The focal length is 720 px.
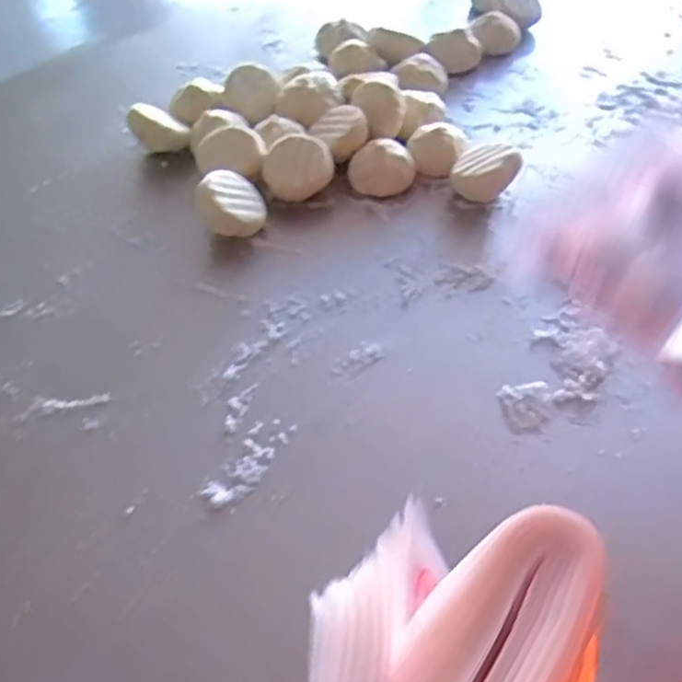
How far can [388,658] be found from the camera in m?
0.256

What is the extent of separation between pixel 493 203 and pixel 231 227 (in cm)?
29.8

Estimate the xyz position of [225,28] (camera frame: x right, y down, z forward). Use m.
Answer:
(-0.176, -0.474, 1.099)

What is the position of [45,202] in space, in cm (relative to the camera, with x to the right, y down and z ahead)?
(-34.7, -16.3, 84.5)

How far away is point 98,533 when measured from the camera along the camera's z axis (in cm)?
55.5

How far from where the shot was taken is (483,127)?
3.030 ft

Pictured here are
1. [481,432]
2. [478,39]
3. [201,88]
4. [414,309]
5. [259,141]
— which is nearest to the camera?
[481,432]

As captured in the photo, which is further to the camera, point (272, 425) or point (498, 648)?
point (272, 425)

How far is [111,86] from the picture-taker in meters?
1.012

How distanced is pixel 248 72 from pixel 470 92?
0.298m

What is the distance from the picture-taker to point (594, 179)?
0.876 m

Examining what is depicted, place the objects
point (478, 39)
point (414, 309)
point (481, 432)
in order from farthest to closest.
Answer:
point (478, 39) > point (414, 309) > point (481, 432)

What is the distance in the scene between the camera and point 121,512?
1.858ft

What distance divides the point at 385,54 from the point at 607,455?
0.658 metres

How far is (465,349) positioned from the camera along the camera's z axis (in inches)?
26.50

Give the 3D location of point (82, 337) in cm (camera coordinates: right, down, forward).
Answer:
(-25.1, -0.3, 69.5)

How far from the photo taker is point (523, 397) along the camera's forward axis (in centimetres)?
63.6

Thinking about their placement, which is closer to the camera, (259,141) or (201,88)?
(259,141)

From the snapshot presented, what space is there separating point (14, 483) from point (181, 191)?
0.403 metres

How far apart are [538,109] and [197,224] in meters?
0.471

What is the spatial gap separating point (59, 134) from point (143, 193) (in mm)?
177

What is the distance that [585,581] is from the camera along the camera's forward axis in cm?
27.4

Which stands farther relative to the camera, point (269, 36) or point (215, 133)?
point (269, 36)
